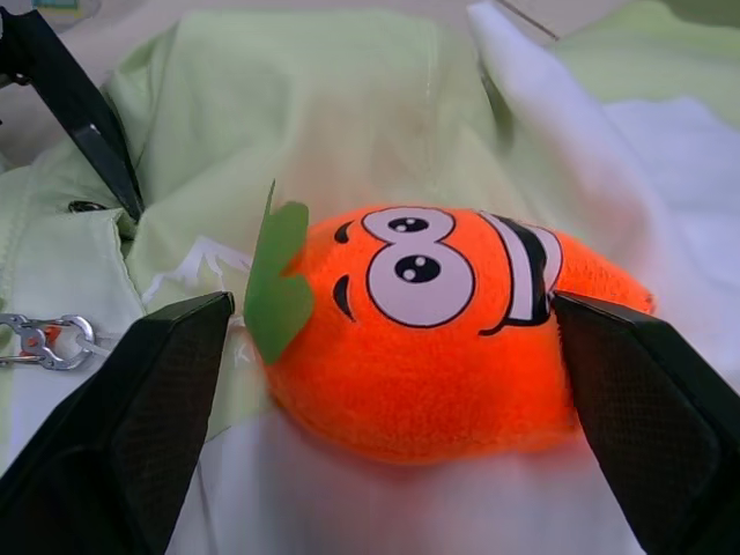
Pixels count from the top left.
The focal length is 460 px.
Say how much deeper point (x=596, y=179) sits than the orange toy at pixel (x=445, y=328). Tell me briefly. Just about 4.6 centimetres.
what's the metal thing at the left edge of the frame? It's a small silver carabiner-style clip.
whats closer to the camera point (x=158, y=411) or point (x=234, y=526)
Tell me briefly. Point (x=158, y=411).
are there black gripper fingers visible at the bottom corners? Yes, on both sides.
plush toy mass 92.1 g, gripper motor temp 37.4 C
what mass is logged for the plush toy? 92.1 g
Which one is closer to the lens, point (x=125, y=65) or point (x=342, y=128), in this image? Tell me briefly. Closer: point (x=342, y=128)
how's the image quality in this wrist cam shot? It's a bit soft and grainy, but the main details are still readable.
